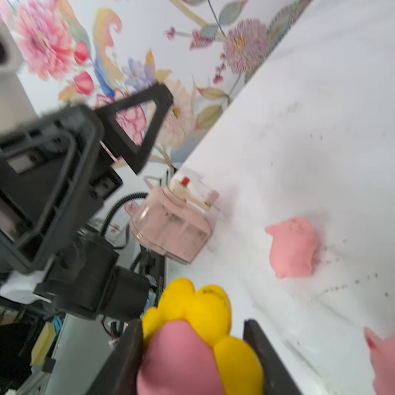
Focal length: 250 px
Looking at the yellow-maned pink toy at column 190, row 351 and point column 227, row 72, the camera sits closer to the yellow-maned pink toy at column 190, row 351.
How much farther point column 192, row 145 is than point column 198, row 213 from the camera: 253 mm.
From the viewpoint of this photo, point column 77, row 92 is 499 mm away.
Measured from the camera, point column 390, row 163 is 179 mm away.
